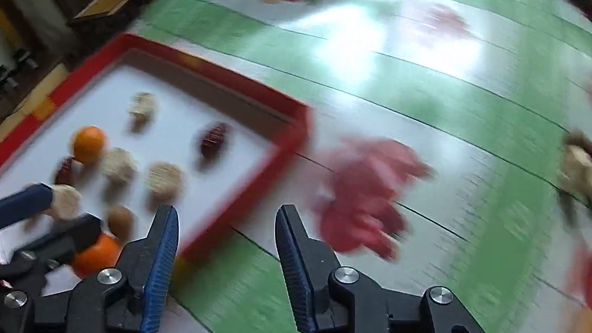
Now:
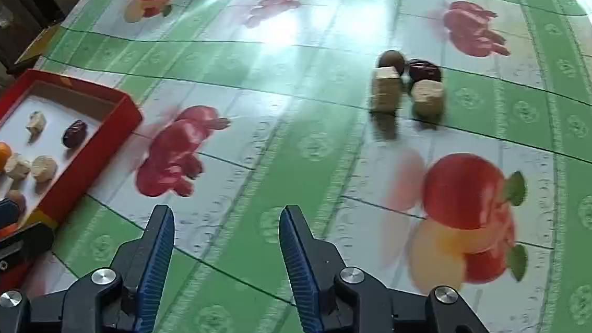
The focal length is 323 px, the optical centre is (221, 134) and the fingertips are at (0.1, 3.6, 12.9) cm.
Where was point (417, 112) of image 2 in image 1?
[589, 197]
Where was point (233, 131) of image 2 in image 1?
[437, 185]
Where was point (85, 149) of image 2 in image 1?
[255, 175]
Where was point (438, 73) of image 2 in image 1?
out of view
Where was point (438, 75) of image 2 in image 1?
out of view
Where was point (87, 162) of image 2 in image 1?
[248, 189]
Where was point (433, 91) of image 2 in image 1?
out of view
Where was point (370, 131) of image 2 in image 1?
[557, 211]
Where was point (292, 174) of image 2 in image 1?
[499, 249]
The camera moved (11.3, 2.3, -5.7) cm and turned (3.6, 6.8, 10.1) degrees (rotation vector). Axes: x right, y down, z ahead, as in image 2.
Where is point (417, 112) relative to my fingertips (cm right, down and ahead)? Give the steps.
Match in image 1: (589, 197)
Lens distortion: too large to triangulate
Depth ≈ 19.2 cm
Right of the camera ≈ 13.5 cm
Down from the camera ≈ -1.5 cm
Offset = (right, down, depth) - fingertips = (13.5, -1.5, 19.2) - (0.1, 3.6, 12.9) = (13.4, -5.1, 6.3) cm
Between the fingers? no
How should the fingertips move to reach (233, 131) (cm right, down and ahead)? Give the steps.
Match in image 1: (437, 185)
Lens distortion: too large to triangulate
Depth ≈ 24.2 cm
Right of the camera = (x - centre x) × depth / focal length = (233 - 221) × 24.2 / 323 = 0.9 cm
Down from the camera = (y - centre y) × depth / focal length = (131 - 134) × 24.2 / 323 = -0.2 cm
Offset = (right, down, depth) - fingertips = (0.9, -0.2, 24.2) - (0.1, 3.6, 12.9) = (0.8, -3.8, 11.3) cm
Between the fingers? no
